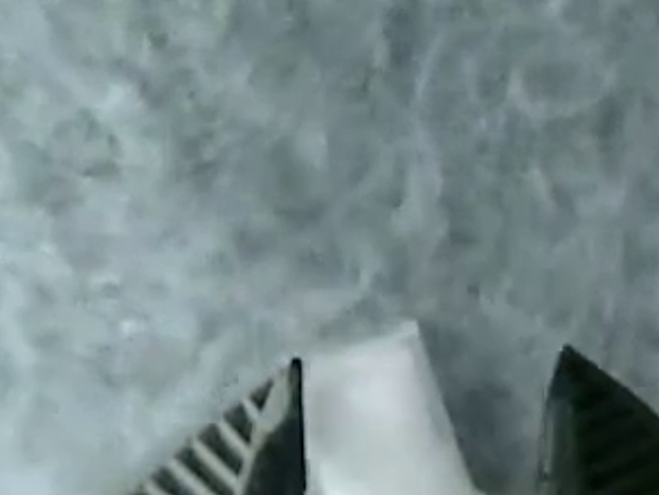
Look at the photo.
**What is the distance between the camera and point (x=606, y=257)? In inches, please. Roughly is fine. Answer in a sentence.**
The depth at point (x=606, y=257) is 5 inches.

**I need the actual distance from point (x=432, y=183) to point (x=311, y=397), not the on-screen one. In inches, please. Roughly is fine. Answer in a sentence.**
The segment joining point (x=432, y=183) and point (x=311, y=397) has a length of 1 inch.

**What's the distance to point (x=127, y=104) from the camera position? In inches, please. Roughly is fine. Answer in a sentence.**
The distance between the lens and point (x=127, y=104) is 5 inches.

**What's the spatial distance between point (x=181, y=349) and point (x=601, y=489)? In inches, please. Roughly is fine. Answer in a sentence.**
Point (x=601, y=489) lies at a distance from point (x=181, y=349) of about 2 inches.

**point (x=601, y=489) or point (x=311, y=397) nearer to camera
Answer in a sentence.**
Of point (x=601, y=489) and point (x=311, y=397), the camera is closer to point (x=601, y=489).

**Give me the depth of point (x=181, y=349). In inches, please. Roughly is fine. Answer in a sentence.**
From the lens, point (x=181, y=349) is about 5 inches away.

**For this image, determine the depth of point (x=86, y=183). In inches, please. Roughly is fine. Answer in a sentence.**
Relative to the camera, point (x=86, y=183) sits at a depth of 5 inches.

